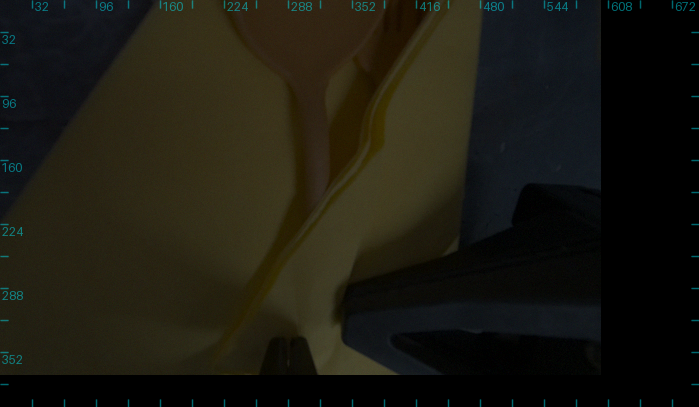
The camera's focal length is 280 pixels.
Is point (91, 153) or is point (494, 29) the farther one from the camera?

Point (494, 29)

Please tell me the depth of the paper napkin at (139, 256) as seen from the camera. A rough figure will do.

Approx. 3 inches

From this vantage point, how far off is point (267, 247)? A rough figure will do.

Approx. 3 inches

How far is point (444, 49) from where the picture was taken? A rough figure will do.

Approx. 3 inches

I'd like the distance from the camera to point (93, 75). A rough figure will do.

Approx. 2 inches

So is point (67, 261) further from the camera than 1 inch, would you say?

Yep

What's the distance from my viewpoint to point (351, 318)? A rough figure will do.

Approx. 4 inches

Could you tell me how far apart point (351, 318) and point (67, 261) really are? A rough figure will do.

Approx. 3 inches

